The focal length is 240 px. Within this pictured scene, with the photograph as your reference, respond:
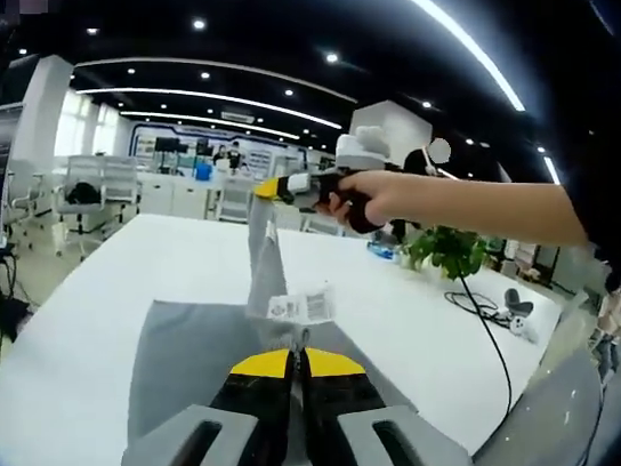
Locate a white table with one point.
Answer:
(87,305)

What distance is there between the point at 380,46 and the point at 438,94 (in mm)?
1208

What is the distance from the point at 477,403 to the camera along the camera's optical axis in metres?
0.269

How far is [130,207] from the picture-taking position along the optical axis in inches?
91.25

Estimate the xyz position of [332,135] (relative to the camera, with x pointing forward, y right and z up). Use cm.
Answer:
(556.6, 54.3, 238.3)

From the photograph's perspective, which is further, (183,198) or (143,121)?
(143,121)

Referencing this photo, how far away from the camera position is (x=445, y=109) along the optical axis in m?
3.131

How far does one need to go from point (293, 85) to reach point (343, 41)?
1748 millimetres

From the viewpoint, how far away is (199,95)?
422.4 cm

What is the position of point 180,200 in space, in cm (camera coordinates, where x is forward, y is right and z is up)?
(245.2, -146.5, 37.8)

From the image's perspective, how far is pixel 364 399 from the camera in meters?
0.066

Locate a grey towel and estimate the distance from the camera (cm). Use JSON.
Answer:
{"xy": [195, 351], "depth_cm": 30.8}

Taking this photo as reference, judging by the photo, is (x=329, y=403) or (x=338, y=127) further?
(x=338, y=127)

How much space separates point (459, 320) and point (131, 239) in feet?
3.505

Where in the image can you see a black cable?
[488, 328]

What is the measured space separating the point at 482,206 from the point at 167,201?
2852 mm

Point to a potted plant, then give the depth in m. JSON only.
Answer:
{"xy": [450, 250], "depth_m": 0.824}

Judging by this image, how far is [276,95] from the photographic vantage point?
444.1 centimetres

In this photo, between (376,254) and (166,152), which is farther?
(166,152)

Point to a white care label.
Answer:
[300, 305]

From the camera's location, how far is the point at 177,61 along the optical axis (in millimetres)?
2892

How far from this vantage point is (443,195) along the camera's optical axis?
22.4 centimetres
